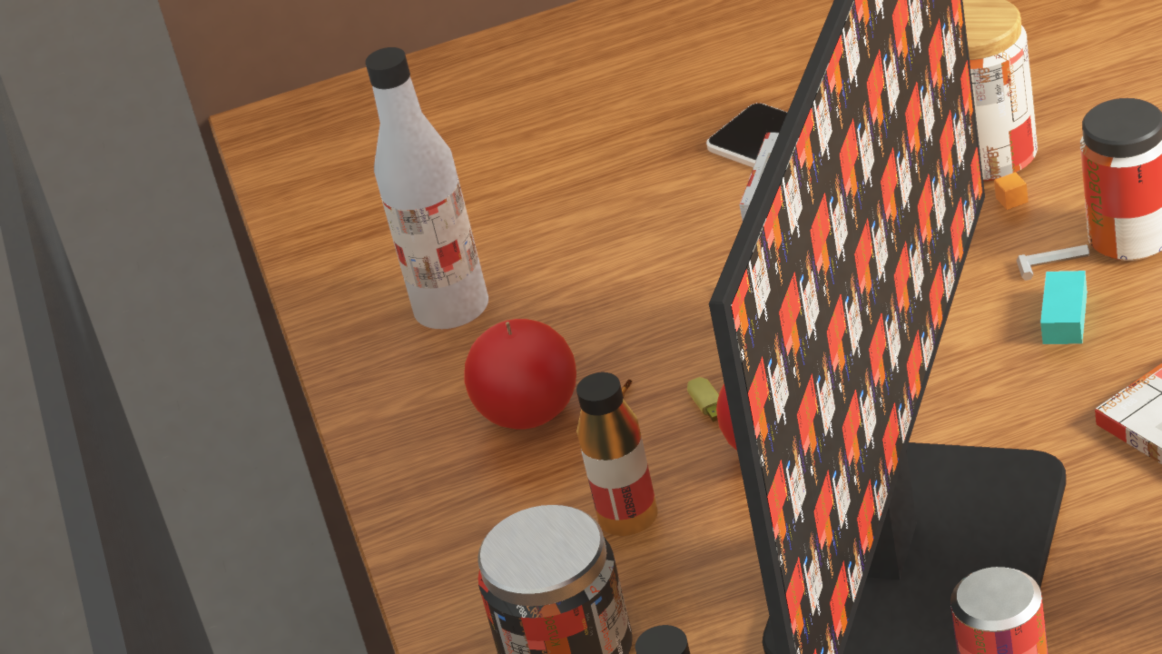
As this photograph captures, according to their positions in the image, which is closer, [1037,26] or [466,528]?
[466,528]

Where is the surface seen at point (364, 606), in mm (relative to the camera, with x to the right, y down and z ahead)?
(-220, 284, 2821)

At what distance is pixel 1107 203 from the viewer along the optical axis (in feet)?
6.648

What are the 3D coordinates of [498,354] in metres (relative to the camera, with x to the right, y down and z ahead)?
(-0.059, 0.020, 1.990)

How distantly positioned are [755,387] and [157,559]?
103.8 centimetres

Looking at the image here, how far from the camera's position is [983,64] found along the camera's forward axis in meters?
2.097

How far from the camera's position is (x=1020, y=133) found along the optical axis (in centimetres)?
214.4

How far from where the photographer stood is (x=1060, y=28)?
231.8cm

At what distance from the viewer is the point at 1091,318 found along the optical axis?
79.31 inches

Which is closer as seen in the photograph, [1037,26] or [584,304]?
[584,304]

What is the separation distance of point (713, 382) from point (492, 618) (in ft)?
1.069

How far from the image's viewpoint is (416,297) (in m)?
2.137

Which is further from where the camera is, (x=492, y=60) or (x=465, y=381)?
(x=492, y=60)

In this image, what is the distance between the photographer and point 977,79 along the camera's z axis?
2.103 metres

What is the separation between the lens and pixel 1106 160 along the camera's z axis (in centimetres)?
200.5

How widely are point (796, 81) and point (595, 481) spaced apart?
1.828 ft

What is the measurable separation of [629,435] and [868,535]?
0.777ft
